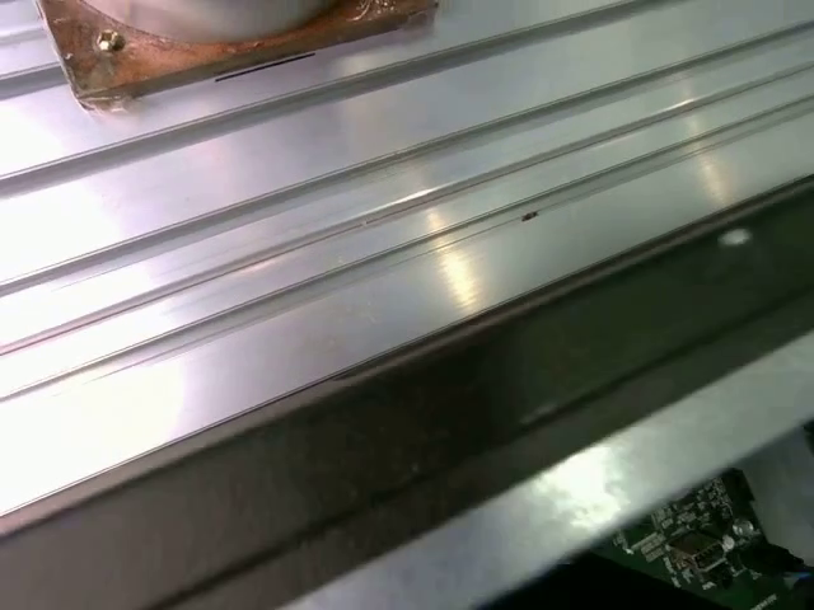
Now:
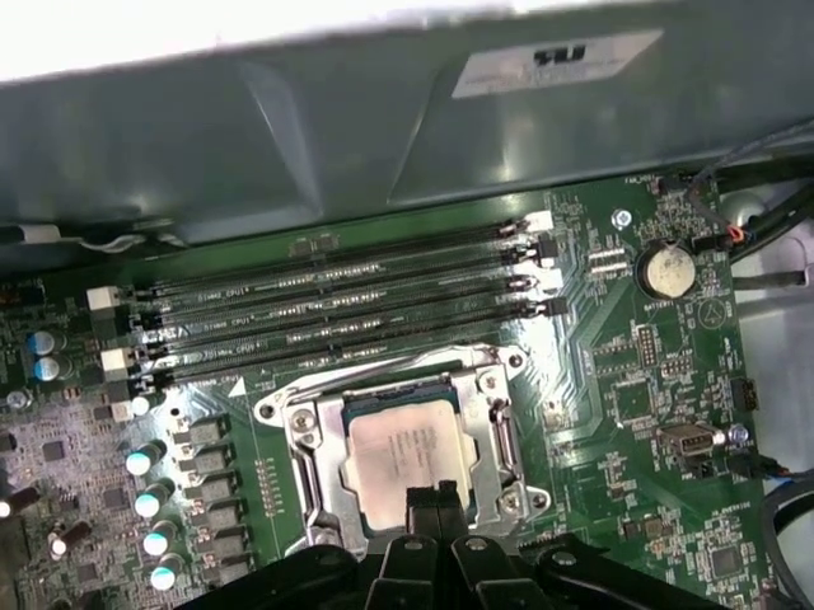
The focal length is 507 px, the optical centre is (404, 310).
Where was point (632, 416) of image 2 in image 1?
[639, 539]
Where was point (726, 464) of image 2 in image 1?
[742, 563]
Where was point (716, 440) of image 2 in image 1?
[726, 547]
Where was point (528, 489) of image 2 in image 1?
out of view
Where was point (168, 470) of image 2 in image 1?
out of view
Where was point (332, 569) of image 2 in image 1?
on the gripper
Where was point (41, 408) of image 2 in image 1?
out of view
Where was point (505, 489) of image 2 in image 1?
out of view
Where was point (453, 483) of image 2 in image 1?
out of view
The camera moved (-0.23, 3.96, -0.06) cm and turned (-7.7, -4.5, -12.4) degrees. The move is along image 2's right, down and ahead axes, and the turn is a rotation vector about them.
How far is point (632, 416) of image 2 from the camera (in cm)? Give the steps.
Same point in image 1: (639, 539)
Lens distortion: small
Corrected for the turn = (639, 539) rotated by (7.7, 4.5, 12.4) degrees = (627, 515)
Shift in y = 515 − 416 = 99 px
Pixels from centre = 515 − 310 = 205 px
Depth = (focal length × move down − pixels from centre × move ahead) ÷ shift = (507 × 3.96 − 205 × (-0.06)) ÷ 99 = (2007.72 − (-12.3)) ÷ 99 = 2020.02 ÷ 99 = 20.4 cm
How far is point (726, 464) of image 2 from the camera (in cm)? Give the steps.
Same point in image 1: (742, 563)
Lens distortion: small
Corrected for the turn = (742, 563) rotated by (7.7, 4.5, 12.4) degrees = (722, 562)
Shift in y = 562 − 464 = 98 px
Pixels from centre = 562 − 310 = 252 px
Depth = (focal length × move down − pixels from centre × move ahead) ÷ shift = (507 × 3.96 − 252 × (-0.06)) ÷ 98 = (2007.72 − (-15.12)) ÷ 98 = 2022.84 ÷ 98 = 20.6 cm
